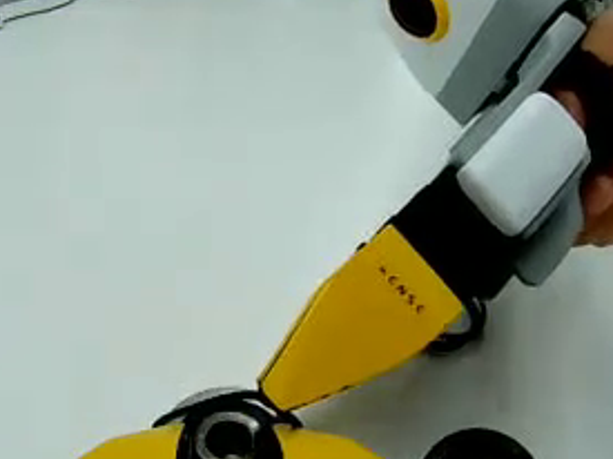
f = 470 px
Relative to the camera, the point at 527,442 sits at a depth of 148 millimeters.
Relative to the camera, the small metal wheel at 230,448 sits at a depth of 125 millimeters.
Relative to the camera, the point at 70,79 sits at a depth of 415 millimeters.
